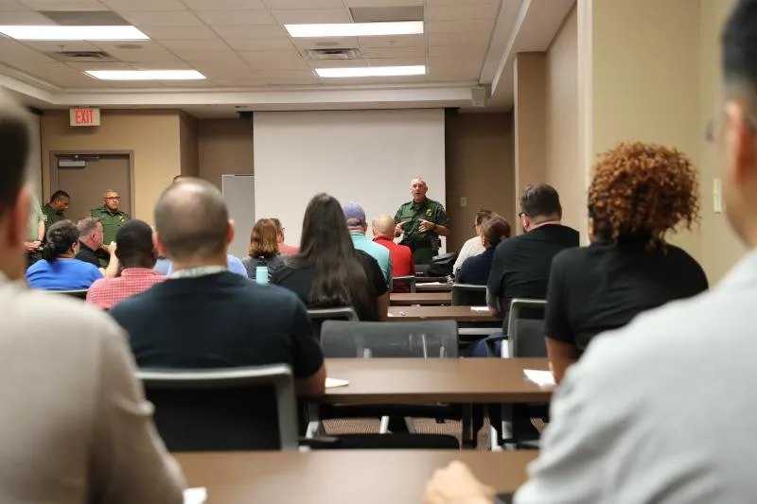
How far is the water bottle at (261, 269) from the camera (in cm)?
433.6
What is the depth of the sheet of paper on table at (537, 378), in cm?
219.7
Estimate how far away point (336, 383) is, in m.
2.158
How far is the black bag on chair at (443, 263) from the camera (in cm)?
810.9
